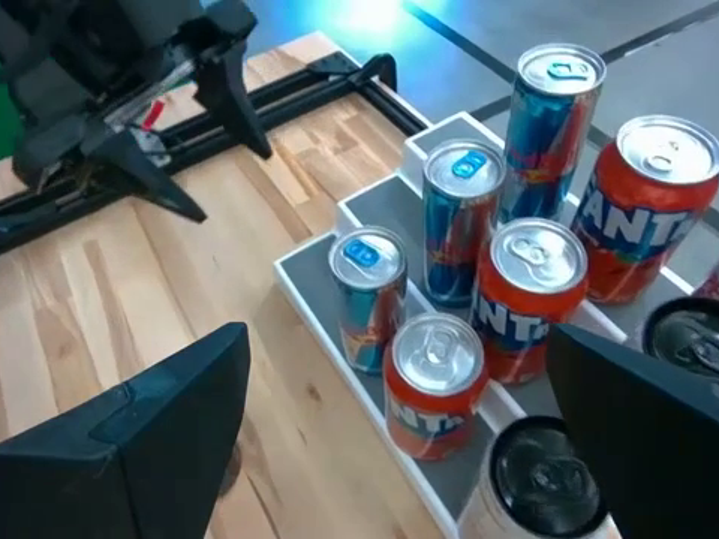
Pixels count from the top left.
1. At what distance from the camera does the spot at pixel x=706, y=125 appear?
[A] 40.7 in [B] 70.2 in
[B] 70.2 in
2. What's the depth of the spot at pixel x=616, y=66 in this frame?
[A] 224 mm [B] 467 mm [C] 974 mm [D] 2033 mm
[D] 2033 mm
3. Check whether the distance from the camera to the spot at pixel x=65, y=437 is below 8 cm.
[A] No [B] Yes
[B] Yes
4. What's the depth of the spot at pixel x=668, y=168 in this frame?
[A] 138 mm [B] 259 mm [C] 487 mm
[B] 259 mm
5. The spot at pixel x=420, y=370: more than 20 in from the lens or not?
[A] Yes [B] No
[B] No
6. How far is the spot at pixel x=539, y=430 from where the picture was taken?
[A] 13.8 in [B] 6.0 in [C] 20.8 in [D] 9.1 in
[D] 9.1 in
